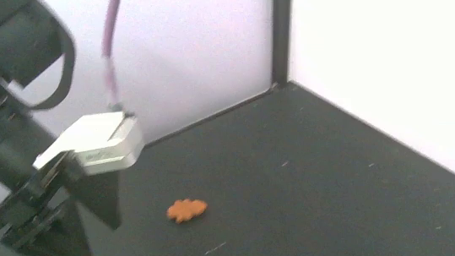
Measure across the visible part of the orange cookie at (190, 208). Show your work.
Real size ≈ 5.7 cm
Endpoints: (167, 213), (207, 206)
Size in pixels = √((207 − 167)² + (213 − 206)²) = 41 px
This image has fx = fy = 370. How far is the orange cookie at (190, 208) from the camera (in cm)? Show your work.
Distance = focal length × real size ÷ size in pixels = 370 × 5.7 ÷ 41 = 51.4 cm
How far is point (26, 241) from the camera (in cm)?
28.2
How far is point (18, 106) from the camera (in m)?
0.286
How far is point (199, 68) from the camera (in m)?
0.736
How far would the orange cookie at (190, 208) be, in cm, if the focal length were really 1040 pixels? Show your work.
Distance = focal length × real size ÷ size in pixels = 1040 × 5.7 ÷ 41 = 144.6 cm
